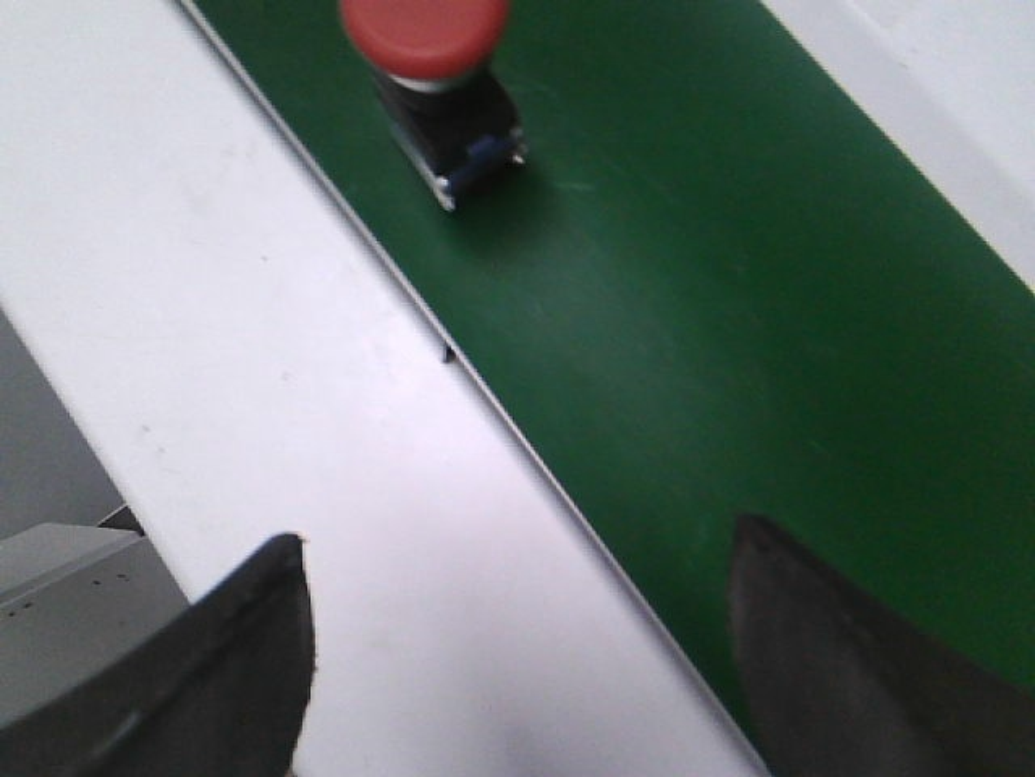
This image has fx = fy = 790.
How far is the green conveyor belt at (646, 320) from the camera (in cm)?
24.6
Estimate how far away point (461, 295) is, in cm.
24.4
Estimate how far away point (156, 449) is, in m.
0.306
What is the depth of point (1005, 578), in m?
0.226
